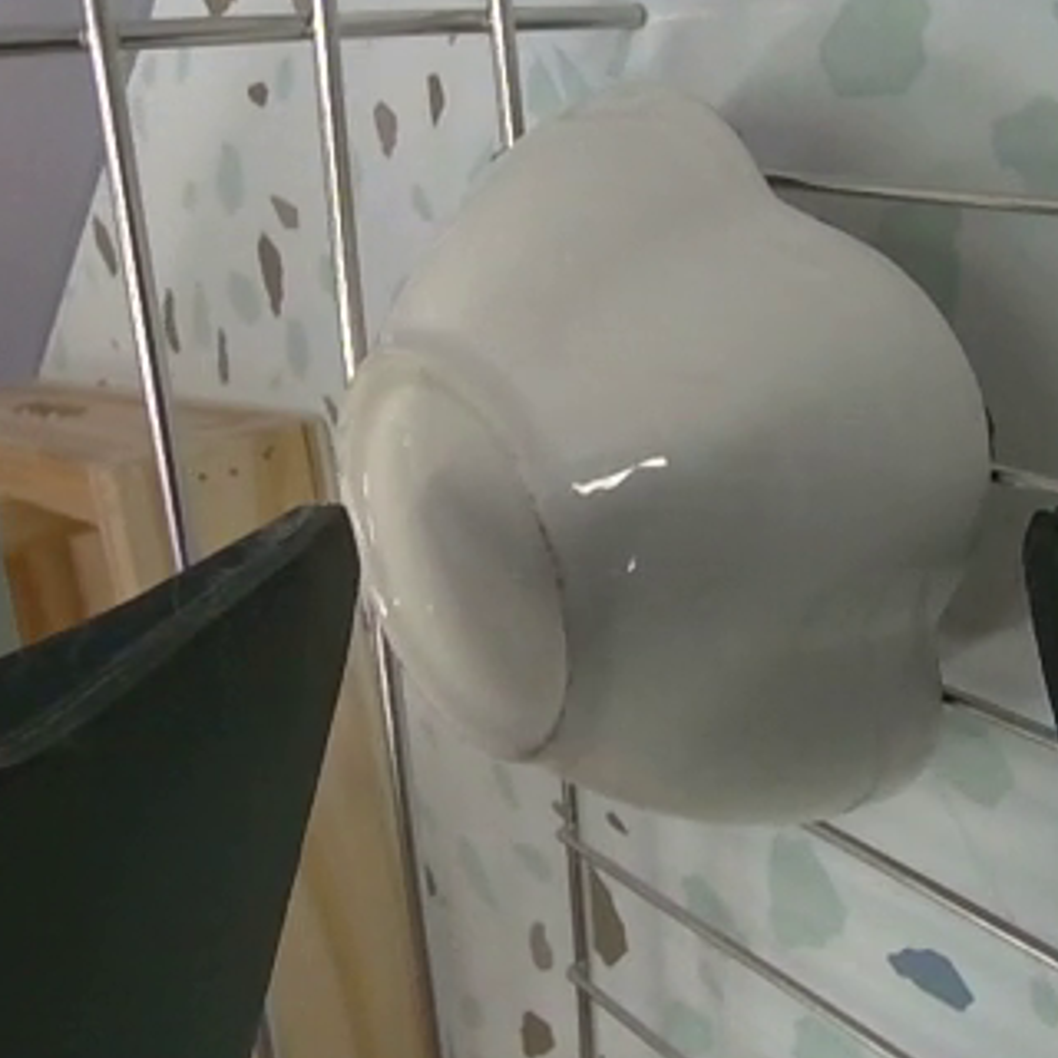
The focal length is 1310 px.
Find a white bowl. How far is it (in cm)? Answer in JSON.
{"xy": [666, 431], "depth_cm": 13.3}
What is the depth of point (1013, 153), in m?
0.163
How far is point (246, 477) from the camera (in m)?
0.303
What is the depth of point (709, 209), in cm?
14.5
